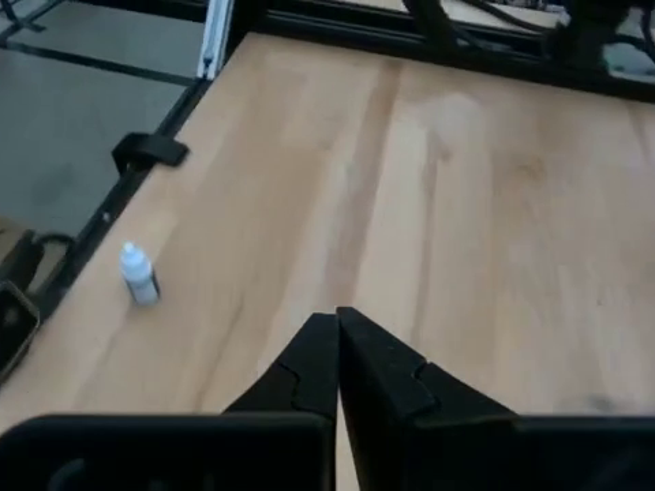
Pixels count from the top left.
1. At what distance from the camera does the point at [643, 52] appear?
Around 0.490 m.
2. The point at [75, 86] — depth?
Around 1.769 m.
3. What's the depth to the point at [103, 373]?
Around 0.250 m.
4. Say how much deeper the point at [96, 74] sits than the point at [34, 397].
Around 1.598 m.
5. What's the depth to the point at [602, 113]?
Around 0.471 m.
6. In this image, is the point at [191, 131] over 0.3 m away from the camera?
Yes.
